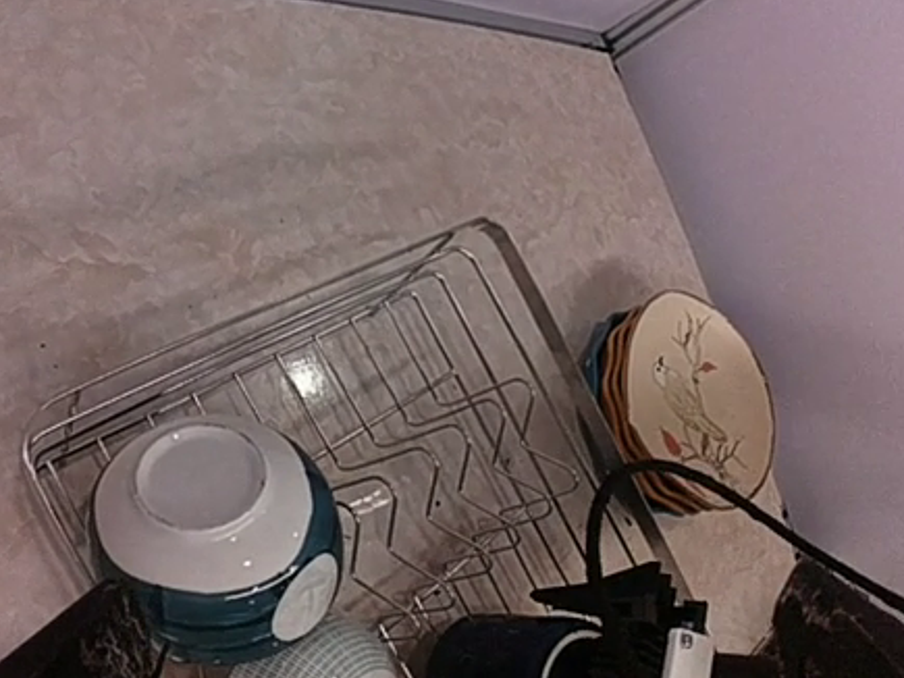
<question>Going 530 mm along the direction the fingers point: short of the dish rack near x=418, y=373 still? Answer yes or no.</question>
<answer>no</answer>
<question>Say whether the dish rack near x=418, y=373 is left of the gripper. Answer yes or no.</question>
<answer>yes</answer>
